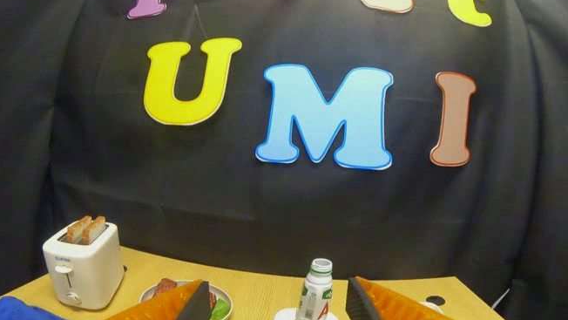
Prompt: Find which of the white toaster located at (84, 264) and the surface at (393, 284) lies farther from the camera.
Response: The surface at (393, 284)

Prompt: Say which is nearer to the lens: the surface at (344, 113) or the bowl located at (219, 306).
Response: The bowl located at (219, 306)

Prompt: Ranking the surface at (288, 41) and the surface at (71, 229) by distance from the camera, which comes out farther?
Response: The surface at (288, 41)

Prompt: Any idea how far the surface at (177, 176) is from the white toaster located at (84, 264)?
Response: ~40.3 centimetres

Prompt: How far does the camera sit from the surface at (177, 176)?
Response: ~76.9 centimetres

